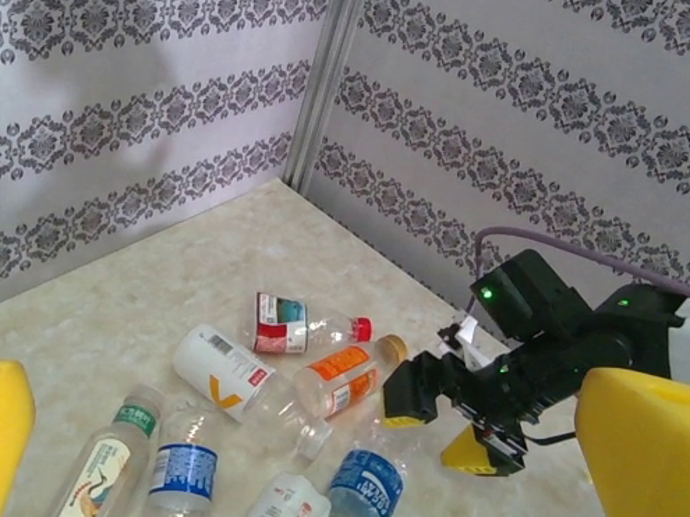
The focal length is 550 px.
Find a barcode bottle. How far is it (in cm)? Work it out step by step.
Position in the image: (220, 368)
Edges: (184, 337), (319, 449)
Apparent size = √((319 − 184)² + (449 − 337)²) = 175 px
Real size ≈ 18.6 cm
Distance = focal length × real size ÷ apparent size = 550 × 18.6 ÷ 175 = 58.5 cm
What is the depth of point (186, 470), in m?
0.493
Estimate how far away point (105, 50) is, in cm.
57.9
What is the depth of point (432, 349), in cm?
75.7
